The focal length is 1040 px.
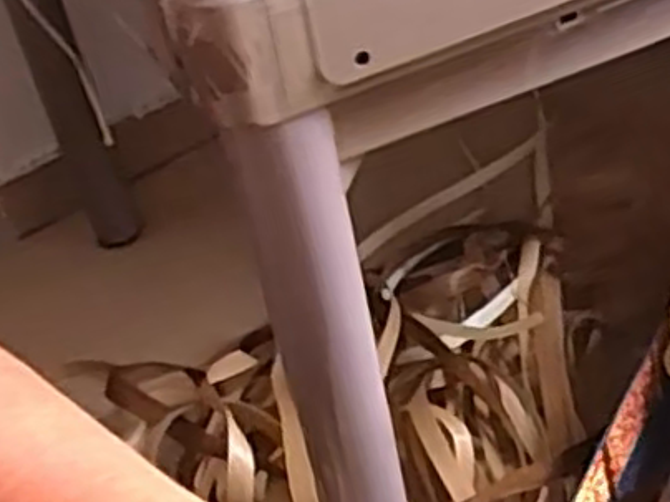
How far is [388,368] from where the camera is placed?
47.84 inches

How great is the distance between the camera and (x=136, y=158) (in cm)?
186.4

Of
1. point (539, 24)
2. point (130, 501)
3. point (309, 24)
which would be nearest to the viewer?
point (130, 501)

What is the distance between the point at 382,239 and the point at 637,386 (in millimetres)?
544

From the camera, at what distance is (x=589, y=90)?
1.697m

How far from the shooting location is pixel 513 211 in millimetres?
1544

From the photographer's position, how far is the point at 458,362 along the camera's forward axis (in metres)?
1.186

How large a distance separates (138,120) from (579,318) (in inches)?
34.51

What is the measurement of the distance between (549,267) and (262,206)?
0.741 metres

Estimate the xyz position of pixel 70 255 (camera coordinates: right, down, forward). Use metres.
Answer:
(-0.406, 0.008, 1.671)

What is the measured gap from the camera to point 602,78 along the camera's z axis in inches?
66.82

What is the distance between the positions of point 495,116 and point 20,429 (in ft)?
4.800

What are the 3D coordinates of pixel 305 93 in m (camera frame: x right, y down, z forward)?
(-0.016, -0.090, 0.600)

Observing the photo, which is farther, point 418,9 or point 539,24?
point 539,24

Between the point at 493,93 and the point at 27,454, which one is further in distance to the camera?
the point at 493,93

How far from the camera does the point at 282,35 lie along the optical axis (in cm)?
57.7

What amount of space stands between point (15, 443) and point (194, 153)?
5.202 ft

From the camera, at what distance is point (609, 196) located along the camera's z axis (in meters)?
1.462

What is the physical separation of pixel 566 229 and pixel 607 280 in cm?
10.3

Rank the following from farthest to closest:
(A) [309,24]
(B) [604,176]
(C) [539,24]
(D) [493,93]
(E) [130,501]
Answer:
(B) [604,176], (D) [493,93], (C) [539,24], (A) [309,24], (E) [130,501]

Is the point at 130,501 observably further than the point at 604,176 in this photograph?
No

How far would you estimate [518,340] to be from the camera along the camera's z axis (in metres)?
1.297

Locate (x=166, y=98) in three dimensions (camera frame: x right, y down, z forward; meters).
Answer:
(-0.276, -0.254, 1.775)
